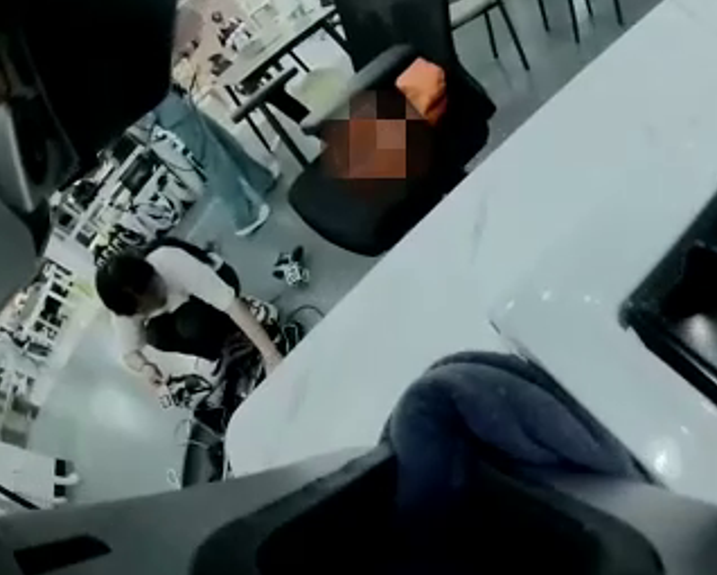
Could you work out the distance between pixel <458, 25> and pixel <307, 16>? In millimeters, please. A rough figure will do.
920
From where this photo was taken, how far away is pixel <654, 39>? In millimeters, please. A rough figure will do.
203
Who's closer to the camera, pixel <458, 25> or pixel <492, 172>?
pixel <492, 172>
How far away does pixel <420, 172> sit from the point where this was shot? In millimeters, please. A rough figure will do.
757
